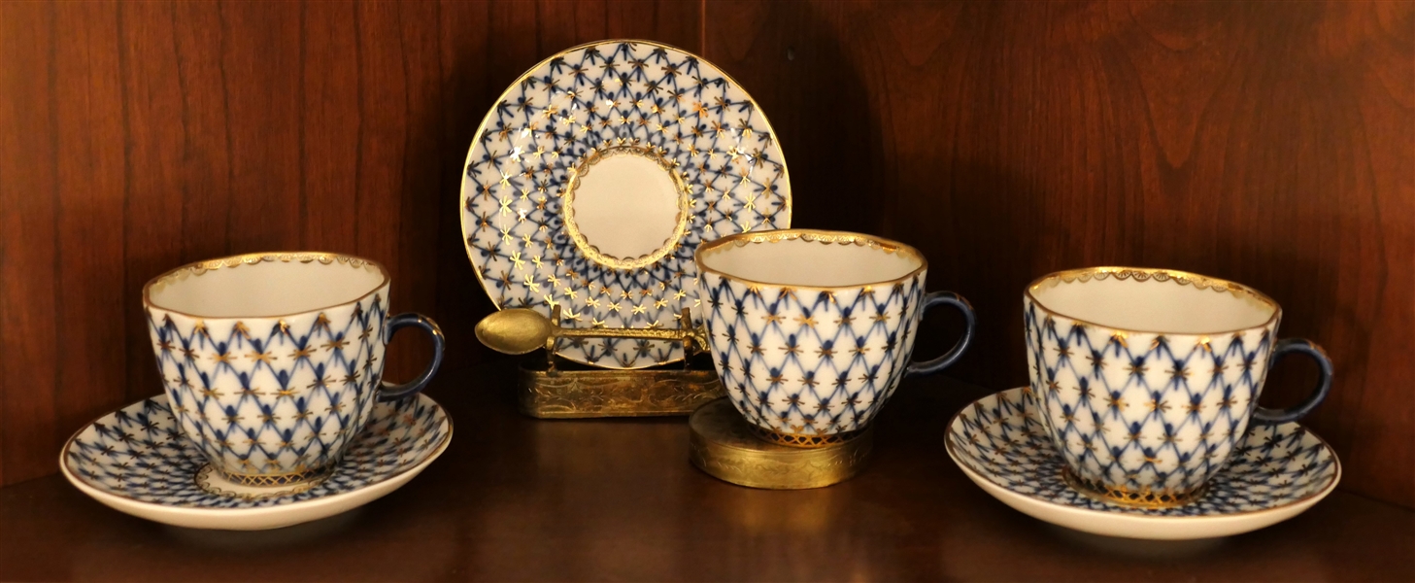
Prompt: Calculate the distance from the teacup near <1154, 375> to the brass spoon near <548, 331>.
A) 0.26 m
B) 1.09 m
C) 2.22 m
D) 0.54 m
Response: A)

Prompt: how wide would u say the teacup near <1154, 375> is
A) 0.04 m
B) 0.02 m
C) 0.17 m
D) 0.09 m
Response: D)

Prompt: Does the brass spoon or the teacup near <1154, 375> sit farther from the camera?
A) the teacup
B) the brass spoon
Response: B)

